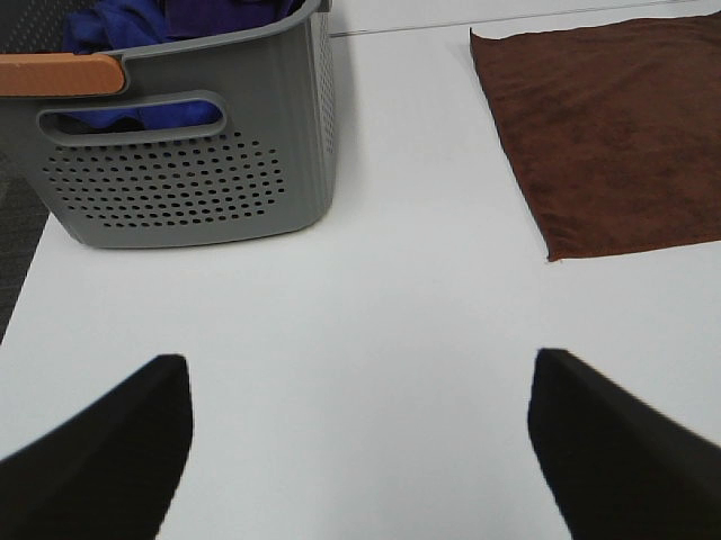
In gripper coordinates, the offset from the fingertips to the orange strip at column 56, row 74 is 17 cm to the left, 5 cm up and 24 cm forward.
